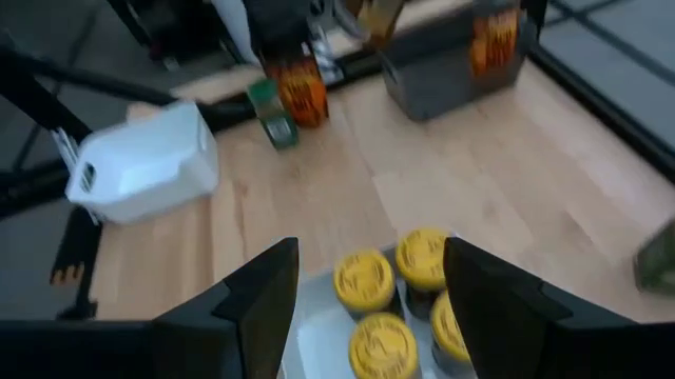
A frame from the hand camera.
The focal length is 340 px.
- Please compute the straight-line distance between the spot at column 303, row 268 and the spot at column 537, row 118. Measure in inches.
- 14.6 inches
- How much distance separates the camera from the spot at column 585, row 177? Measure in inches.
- 15.6 inches
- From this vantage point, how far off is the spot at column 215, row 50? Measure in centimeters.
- 238.2 centimeters
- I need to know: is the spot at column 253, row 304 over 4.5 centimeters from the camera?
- yes
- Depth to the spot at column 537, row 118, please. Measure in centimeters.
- 46.3 centimeters
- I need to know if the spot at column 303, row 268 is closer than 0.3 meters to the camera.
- no
